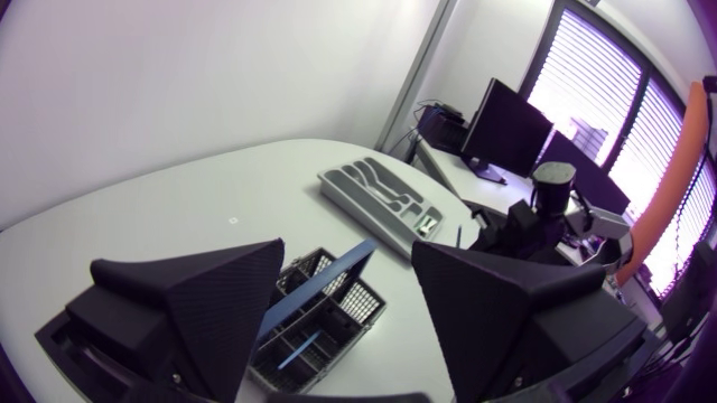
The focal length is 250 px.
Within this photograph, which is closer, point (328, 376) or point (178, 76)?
point (328, 376)

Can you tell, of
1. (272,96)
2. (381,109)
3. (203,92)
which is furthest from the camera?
(381,109)

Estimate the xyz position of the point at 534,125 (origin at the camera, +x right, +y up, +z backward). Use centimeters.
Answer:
(116.7, 35.4, -124.4)

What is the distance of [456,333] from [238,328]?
0.07 meters

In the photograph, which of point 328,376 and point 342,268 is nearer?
point 342,268

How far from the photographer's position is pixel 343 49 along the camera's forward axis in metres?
0.88

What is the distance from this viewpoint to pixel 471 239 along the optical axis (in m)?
0.81

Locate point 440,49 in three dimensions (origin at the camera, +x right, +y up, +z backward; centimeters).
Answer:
(70.6, 100.9, -164.9)

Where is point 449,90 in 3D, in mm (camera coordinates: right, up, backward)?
(916, 832, -2047)

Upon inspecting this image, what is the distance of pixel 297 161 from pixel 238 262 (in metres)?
0.79

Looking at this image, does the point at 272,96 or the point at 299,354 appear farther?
the point at 272,96

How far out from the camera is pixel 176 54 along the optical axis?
1.433 ft

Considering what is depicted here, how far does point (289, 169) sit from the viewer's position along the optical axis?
0.78 m

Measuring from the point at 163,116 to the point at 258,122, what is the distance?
13.21 inches

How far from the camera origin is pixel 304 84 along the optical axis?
848mm

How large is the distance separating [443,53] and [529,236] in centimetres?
187.7

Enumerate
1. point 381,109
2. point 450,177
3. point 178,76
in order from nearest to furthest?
1. point 178,76
2. point 450,177
3. point 381,109

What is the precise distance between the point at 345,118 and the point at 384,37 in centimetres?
42.8

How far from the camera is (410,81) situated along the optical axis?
972 mm

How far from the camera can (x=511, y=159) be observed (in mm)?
1345

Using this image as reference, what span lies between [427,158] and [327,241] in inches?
39.39

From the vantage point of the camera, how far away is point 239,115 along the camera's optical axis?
2.342ft

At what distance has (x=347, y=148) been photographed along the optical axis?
105.0cm
